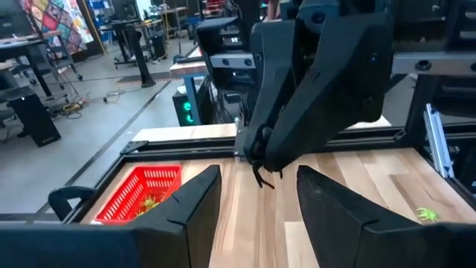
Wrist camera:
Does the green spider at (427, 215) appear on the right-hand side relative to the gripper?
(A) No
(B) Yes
B
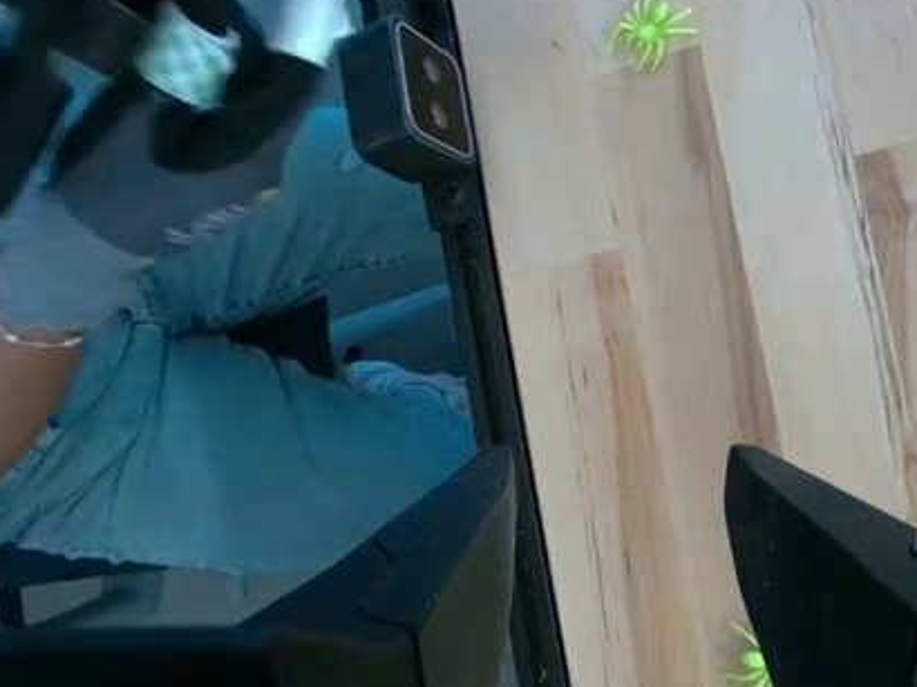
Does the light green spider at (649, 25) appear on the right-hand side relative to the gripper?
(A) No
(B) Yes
B
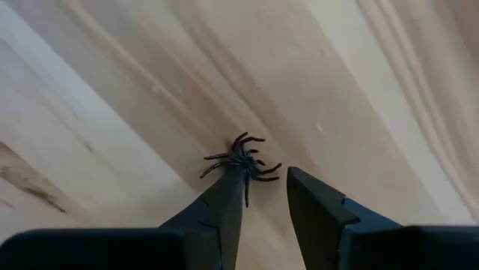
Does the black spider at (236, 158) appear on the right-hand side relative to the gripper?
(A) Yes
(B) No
B
